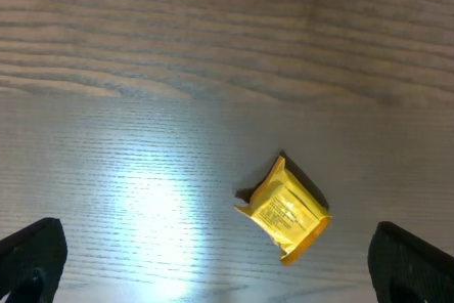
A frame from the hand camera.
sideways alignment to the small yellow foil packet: 2 inches to the right
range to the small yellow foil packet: 11 inches
